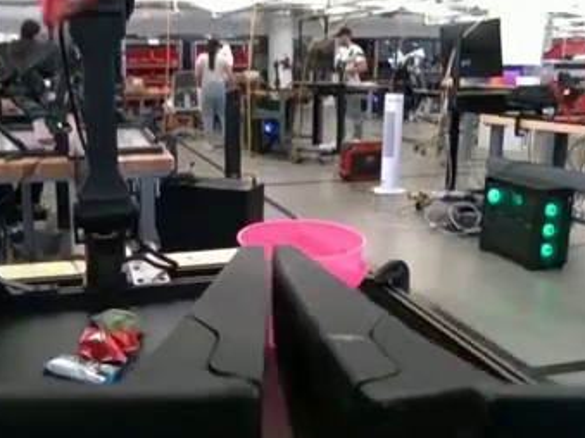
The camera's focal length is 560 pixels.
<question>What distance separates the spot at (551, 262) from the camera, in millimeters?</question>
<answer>It's about 3613 mm away.</answer>
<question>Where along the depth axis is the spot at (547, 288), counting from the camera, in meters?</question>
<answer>That's 3.299 m.</answer>
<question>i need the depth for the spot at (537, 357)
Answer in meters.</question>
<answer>The depth is 2.523 m.</answer>
